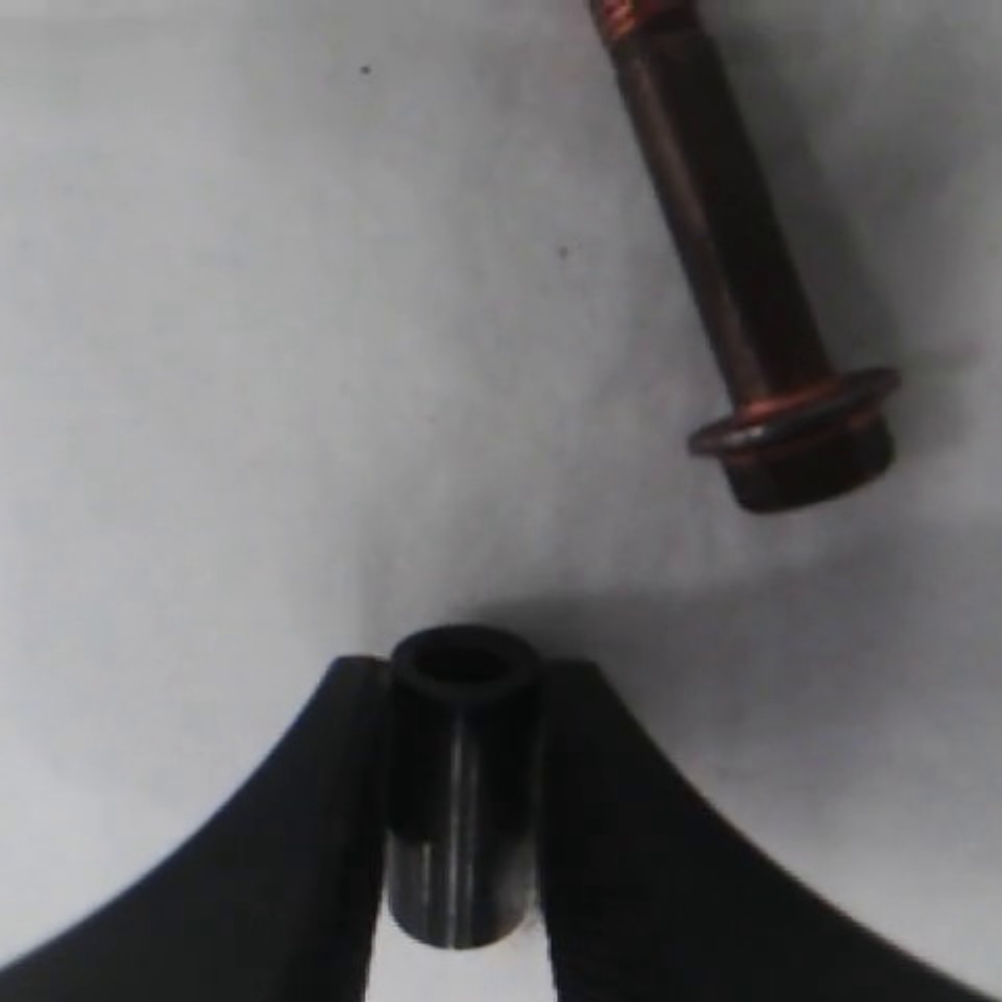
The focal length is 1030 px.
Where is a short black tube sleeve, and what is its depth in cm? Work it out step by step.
Pixel: (466, 802)
Edge pixels: (458, 949), (468, 625)
Size in pixels = √((468 − 458)² + (949 − 625)²) = 324 px
Physical size ≈ 3.5 cm
Depth = focal length × physical size / size in pixels = 1030 × 3.5 / 324 = 11.1 cm
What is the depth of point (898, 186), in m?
0.102
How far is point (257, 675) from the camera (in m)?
0.144
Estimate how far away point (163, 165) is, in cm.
12.9
